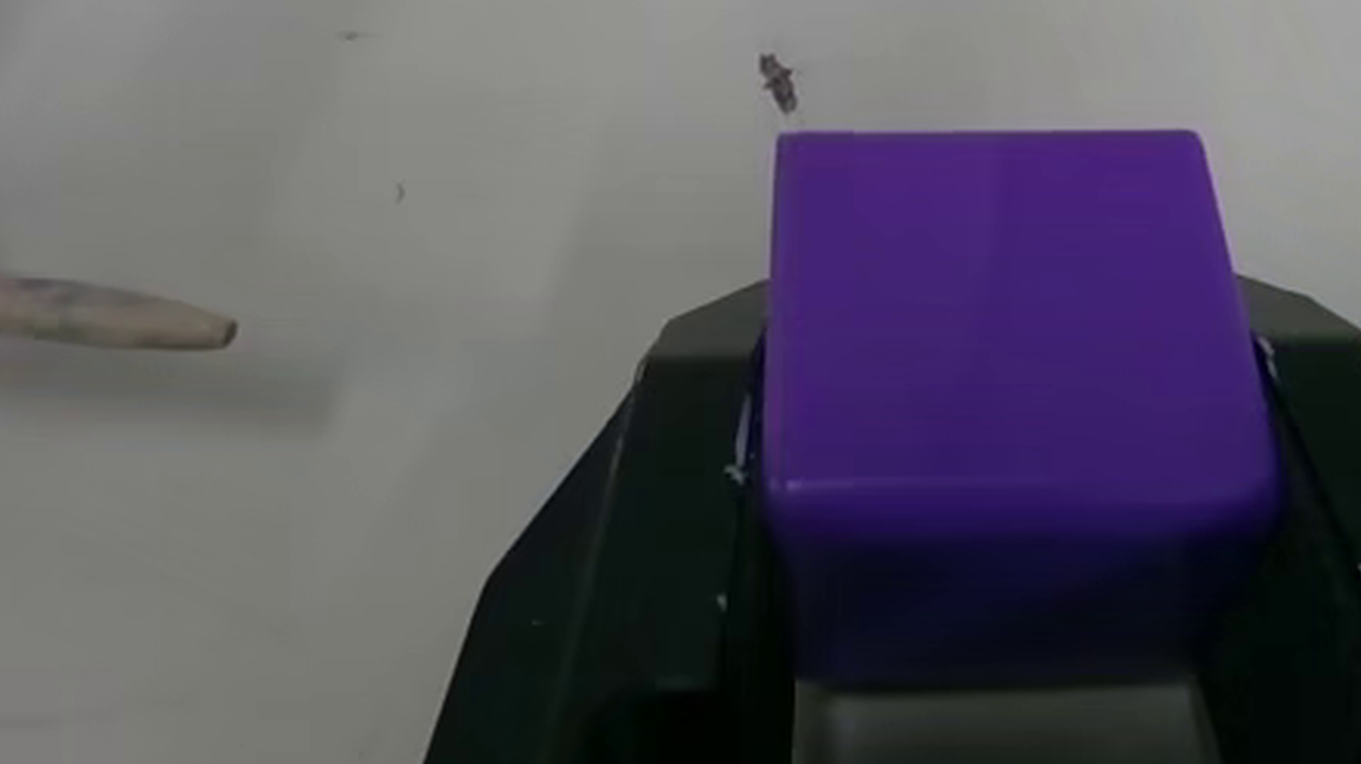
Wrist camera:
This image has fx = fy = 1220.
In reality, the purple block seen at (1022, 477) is 2.8 cm wide.
